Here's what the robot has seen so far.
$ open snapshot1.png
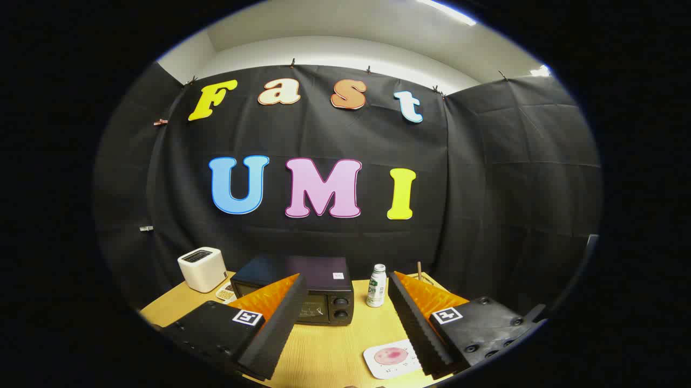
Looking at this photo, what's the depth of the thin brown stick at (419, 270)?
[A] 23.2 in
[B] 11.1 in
A

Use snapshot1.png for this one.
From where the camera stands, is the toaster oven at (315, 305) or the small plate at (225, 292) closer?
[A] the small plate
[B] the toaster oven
B

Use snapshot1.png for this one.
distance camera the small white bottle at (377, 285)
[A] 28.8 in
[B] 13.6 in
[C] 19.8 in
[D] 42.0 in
C

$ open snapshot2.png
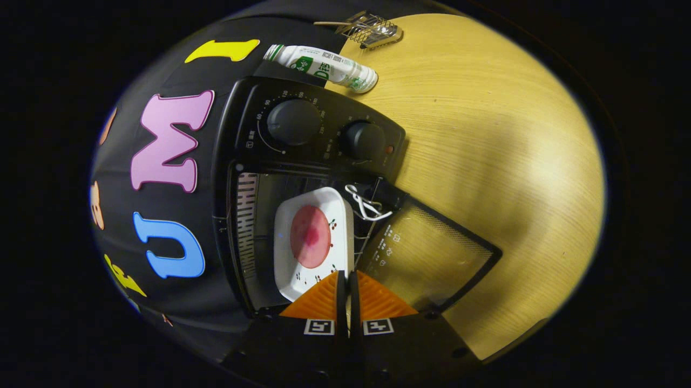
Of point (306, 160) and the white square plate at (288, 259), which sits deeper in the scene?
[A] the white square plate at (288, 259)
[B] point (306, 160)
A

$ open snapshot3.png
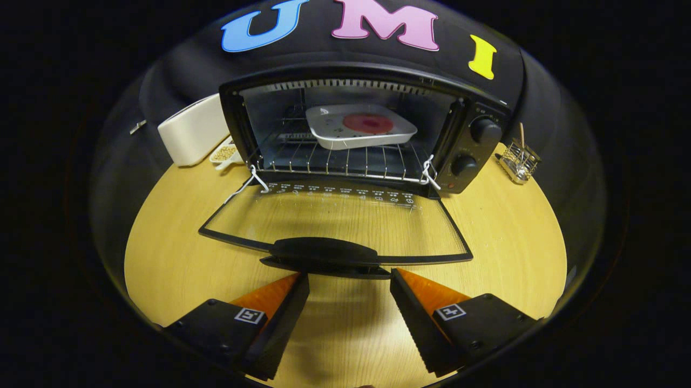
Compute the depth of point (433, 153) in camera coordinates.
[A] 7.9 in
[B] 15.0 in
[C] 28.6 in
A

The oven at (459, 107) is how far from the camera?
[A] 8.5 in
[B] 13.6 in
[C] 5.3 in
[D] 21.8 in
C

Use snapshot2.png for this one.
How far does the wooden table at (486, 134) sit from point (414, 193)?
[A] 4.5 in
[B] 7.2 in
A

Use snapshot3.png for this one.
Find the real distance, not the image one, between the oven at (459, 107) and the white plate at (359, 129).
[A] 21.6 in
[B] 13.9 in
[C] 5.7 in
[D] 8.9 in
C

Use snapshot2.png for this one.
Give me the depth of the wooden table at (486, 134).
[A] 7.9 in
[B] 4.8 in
B

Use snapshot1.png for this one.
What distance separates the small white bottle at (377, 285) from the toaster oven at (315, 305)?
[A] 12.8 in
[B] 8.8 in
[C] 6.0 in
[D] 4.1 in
B

